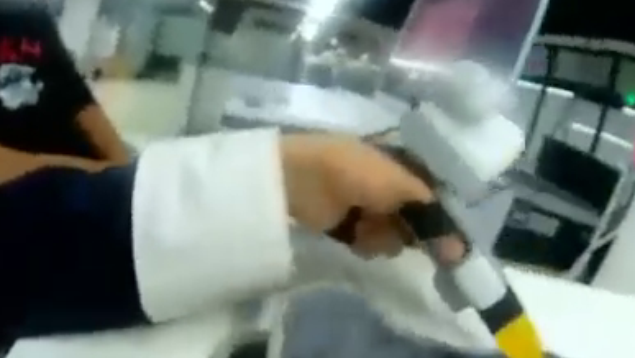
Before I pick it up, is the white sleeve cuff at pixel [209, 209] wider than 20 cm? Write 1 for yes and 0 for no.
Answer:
0
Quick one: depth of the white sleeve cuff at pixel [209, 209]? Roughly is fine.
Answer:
About 18 cm.
